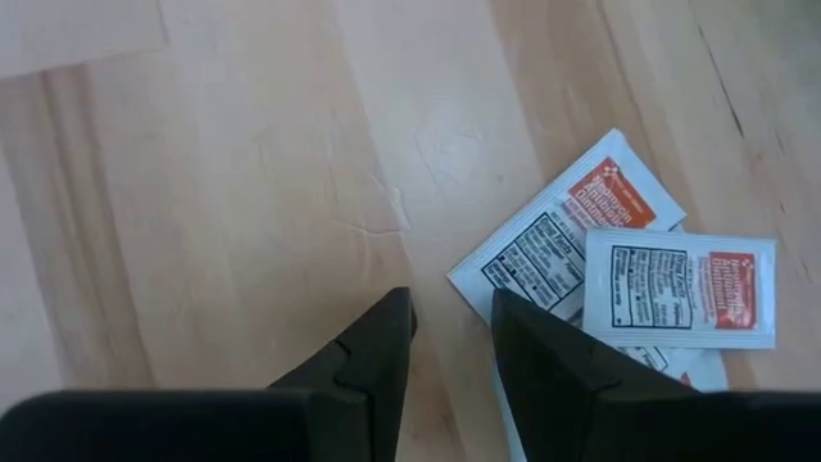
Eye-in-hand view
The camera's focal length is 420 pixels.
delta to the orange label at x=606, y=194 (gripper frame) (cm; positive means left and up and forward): (-4, +2, +2)
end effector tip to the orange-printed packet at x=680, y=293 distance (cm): 7
